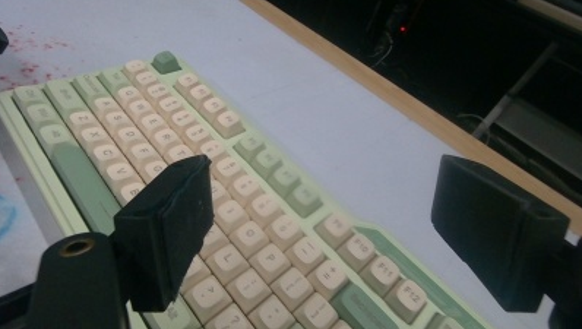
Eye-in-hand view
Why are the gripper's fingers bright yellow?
The gripper's fingers aren't yellow; they're black.

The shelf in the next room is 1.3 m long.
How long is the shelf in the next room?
The shelf in the next room is 1.3 m long.

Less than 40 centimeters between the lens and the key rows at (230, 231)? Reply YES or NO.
YES.

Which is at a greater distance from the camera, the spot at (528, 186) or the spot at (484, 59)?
spot at (484, 59)

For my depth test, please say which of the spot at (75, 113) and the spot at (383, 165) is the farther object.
spot at (383, 165)

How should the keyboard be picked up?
Grip its edges, avoiding the keys.

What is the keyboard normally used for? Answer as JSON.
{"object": "keyboard", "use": "typing text and commands into a computer"}

